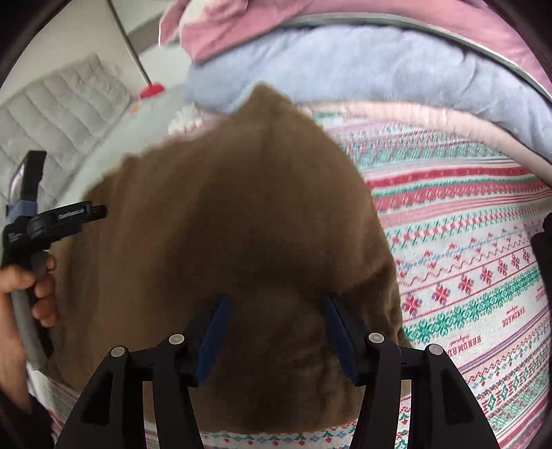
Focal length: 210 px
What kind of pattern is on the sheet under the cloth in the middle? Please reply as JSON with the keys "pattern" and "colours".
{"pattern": "rows of small printed motifs in stripes", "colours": ["white", "red", "green"]}

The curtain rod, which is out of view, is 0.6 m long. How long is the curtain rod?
0.6 m

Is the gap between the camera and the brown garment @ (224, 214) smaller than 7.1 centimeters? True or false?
false

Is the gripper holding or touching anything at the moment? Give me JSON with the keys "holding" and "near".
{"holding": null, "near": "brown cloth"}

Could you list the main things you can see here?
Brown cloth, patterned sheet, pink and pale blue-grey fabrics, quilted grey fabric, black gripper fingers, a hand holding a black device

